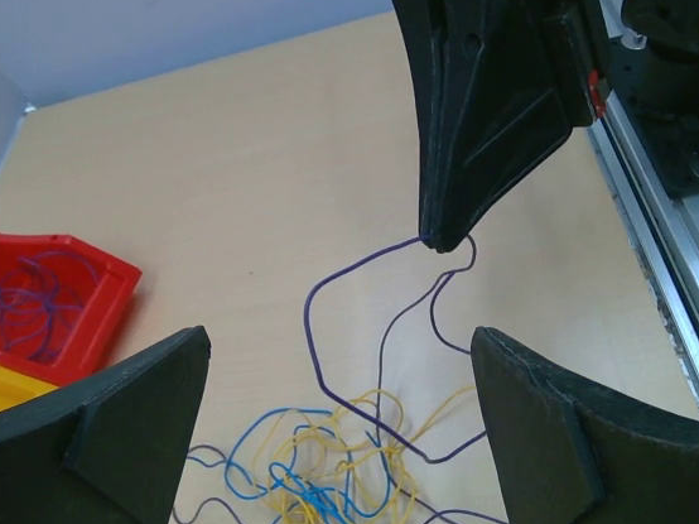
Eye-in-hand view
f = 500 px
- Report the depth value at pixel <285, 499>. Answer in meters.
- 0.341 m.
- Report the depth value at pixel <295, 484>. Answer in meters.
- 0.345 m.
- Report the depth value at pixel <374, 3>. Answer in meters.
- 0.643 m.
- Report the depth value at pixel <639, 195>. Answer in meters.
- 0.405 m.
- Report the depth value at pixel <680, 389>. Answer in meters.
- 0.313 m.
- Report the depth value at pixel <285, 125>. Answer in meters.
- 0.563 m.
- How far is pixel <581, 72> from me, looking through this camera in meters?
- 0.199 m.
